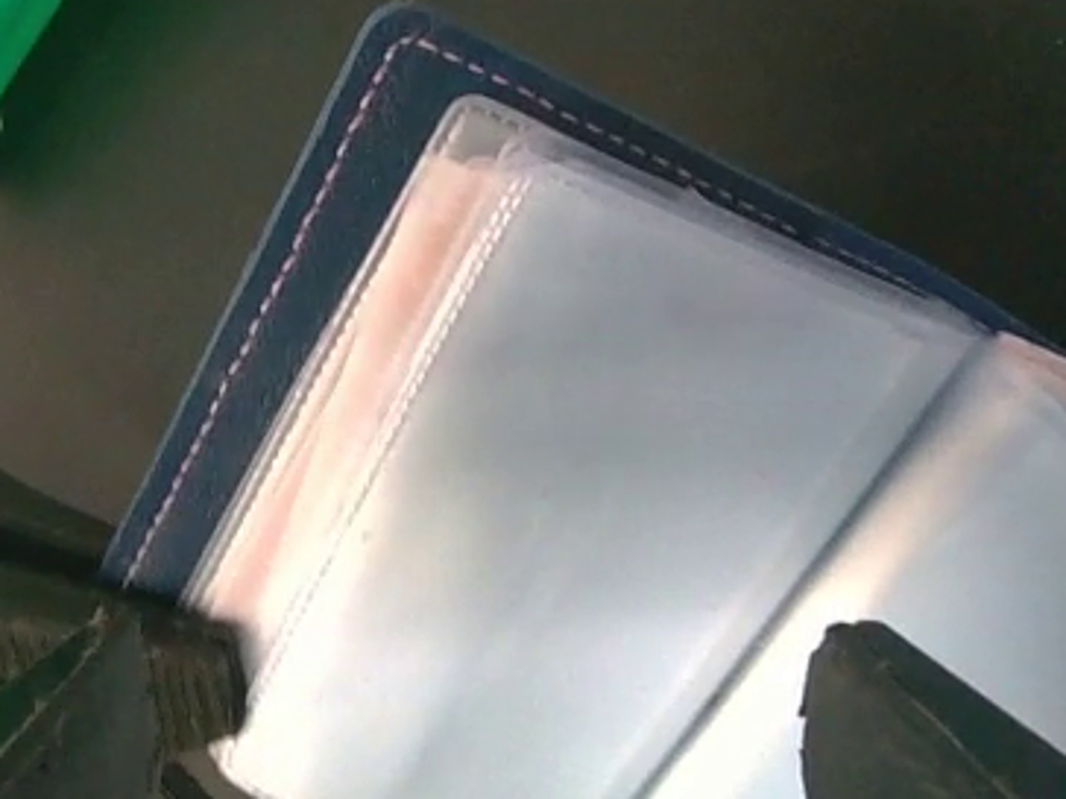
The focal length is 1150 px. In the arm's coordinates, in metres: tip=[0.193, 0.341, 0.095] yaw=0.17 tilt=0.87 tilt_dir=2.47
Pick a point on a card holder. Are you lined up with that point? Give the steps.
Card holder: pixel (560, 414)
Where the gripper would land, going straight down: (766, 616)
Error right in the picture ≈ -0.011 m
Error up in the picture ≈ 0.023 m
Picture right, in the arm's axes = (cos(yaw), sin(yaw)) = (cos(0.17), sin(0.17)) = (0.986, 0.169)
Picture up, in the arm's axes = (-sin(yaw), cos(yaw)) = (-0.169, 0.986)
Move = error right × picture right + error up × picture up = -0.011 × (0.986, 0.169) + 0.023 × (-0.169, 0.986) = (-0.015, 0.021) m
New position = tip + move = (0.193, 0.341) + (-0.015, 0.021) = (0.178, 0.362) m
Distance to move = √((-0.015)² + 0.021²) = 0.026 m
Lined up (within 0.02 m)? 0.026 ≥ 0.02, so no
